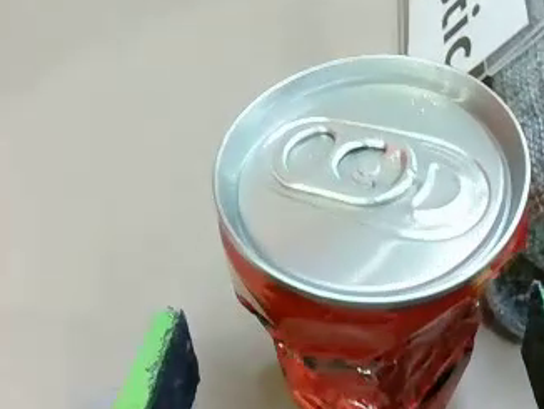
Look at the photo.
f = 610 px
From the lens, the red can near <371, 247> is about 3.5 in away.
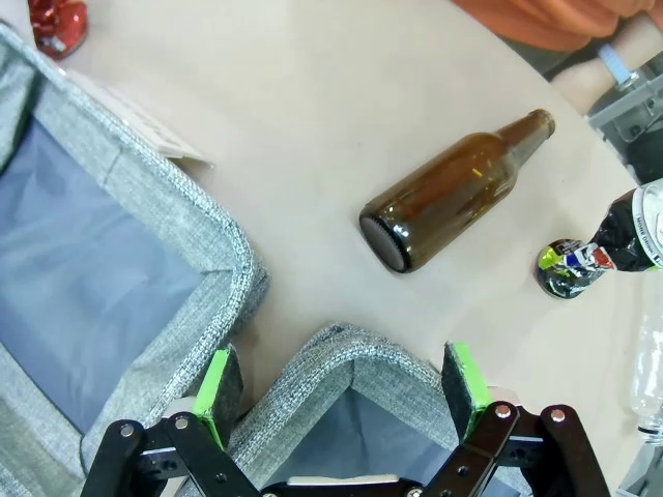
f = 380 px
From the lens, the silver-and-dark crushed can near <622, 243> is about 7.7 in away.
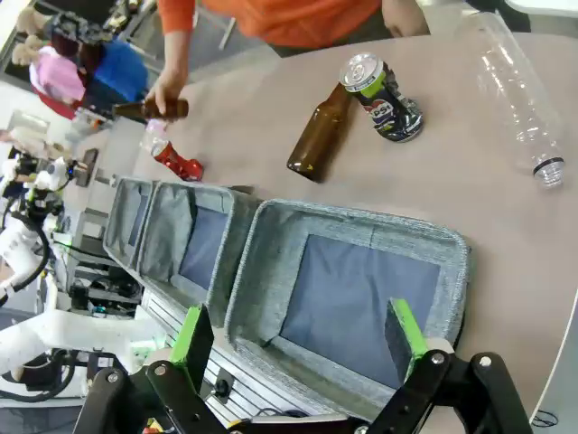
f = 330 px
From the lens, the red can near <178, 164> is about 27.2 in away.
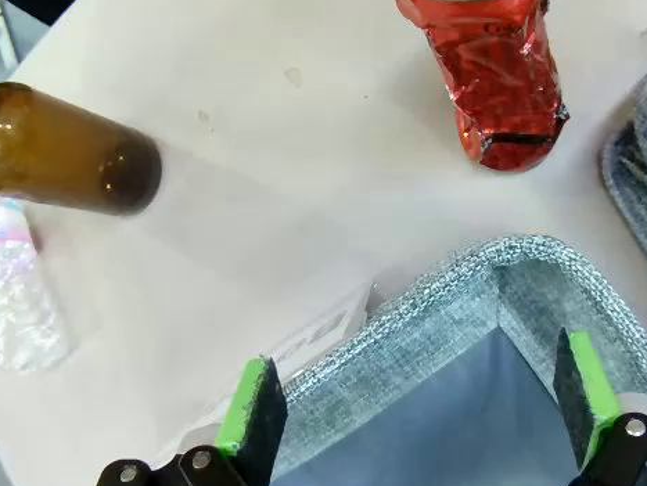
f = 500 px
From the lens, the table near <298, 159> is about 10.5 in away.
